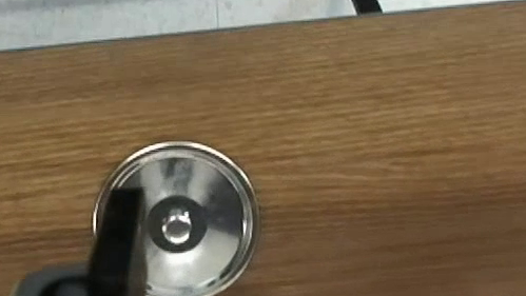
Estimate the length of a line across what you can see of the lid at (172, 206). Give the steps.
Actual size ≈ 9.8 cm
Endpoints: (133, 155), (231, 283)
Size in pixels = √((231 − 133)² + (283 − 155)²) = 161 px
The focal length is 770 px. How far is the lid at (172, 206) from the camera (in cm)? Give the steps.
Depth = focal length × actual size ÷ size in pixels = 770 × 9.8 ÷ 161 = 46.9 cm
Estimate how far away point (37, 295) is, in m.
0.11
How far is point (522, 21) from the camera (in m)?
0.46
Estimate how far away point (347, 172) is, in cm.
46.4
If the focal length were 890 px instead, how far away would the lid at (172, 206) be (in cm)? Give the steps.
Depth = focal length × actual size ÷ size in pixels = 890 × 9.8 ÷ 161 = 54.2 cm
